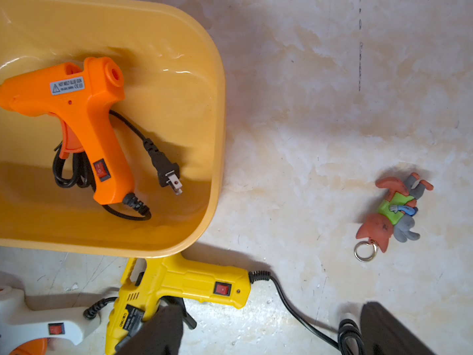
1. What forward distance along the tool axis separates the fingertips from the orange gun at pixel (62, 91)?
12.6 centimetres
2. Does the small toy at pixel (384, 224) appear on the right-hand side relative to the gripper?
yes
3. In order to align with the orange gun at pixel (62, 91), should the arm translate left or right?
left
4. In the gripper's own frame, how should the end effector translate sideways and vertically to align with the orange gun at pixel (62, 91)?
left: 16.3 centimetres, up: 7.8 centimetres
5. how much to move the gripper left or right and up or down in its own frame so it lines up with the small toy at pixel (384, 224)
right: 10.6 centimetres, down: 2.6 centimetres
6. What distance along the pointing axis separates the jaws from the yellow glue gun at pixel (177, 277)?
8.8 centimetres
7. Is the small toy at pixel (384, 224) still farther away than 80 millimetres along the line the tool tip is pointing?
yes
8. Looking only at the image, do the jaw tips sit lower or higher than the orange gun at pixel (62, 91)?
lower
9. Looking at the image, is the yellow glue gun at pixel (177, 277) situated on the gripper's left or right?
left
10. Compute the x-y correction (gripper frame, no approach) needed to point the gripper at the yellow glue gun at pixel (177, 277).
left: 8.4 centimetres, down: 6.6 centimetres
